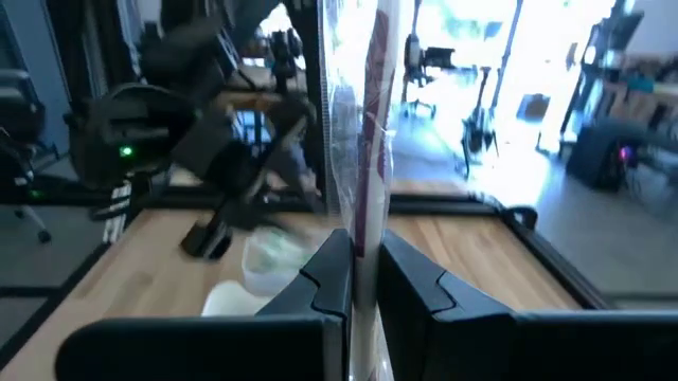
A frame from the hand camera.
Query: Depth to the surface at (204, 324), please.
Result: 4 cm
Query: What's the camera depth reading for the wrapped toothbrush located at (362, 216)?
Result: 9 cm
Query: Camera-to-surface at (598, 225) range?
Result: 242 cm
Query: Tell me the distance from the viewpoint to the surface at (587, 69).
Result: 344 cm
Query: Looking at this photo, what's the depth of the surface at (407, 164)?
Result: 315 cm
Query: How far apart are the surface at (598, 225) and the wrapped toothbrush located at (362, 216) in real space, point to point?
Result: 298 cm
Query: what is distance of the surface at (584, 238) to the camera
Result: 227 cm
